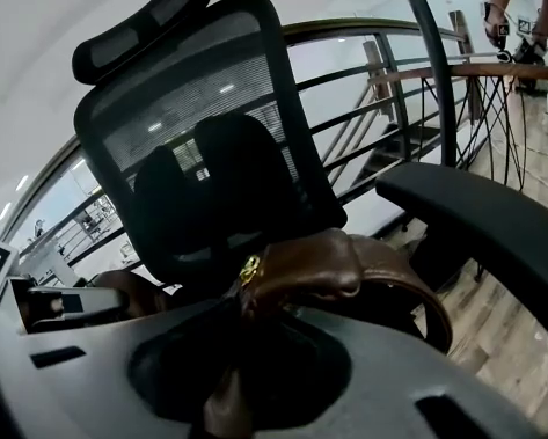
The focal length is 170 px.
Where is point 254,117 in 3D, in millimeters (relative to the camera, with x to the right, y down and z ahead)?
(-29, -174, 271)

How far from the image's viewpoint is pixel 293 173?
0.302 m

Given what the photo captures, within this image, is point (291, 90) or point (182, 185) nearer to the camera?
point (291, 90)

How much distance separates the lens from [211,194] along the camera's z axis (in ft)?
1.003

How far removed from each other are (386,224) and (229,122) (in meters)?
0.874

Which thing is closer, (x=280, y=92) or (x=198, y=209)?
(x=280, y=92)

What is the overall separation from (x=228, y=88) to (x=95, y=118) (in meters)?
0.317

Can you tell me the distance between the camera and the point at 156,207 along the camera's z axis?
0.302 m

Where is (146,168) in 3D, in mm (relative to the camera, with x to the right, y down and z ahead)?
(-248, -101, 279)

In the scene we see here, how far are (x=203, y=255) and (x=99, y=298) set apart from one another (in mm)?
245

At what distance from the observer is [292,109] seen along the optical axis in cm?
26.7

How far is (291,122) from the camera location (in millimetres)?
273

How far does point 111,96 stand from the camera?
225mm

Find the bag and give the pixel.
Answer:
[334,270]

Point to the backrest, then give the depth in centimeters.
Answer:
[206, 131], 27.2 centimeters

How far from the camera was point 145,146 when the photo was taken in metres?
0.268

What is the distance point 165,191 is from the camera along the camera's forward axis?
0.968 ft

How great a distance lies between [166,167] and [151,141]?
0.062 metres
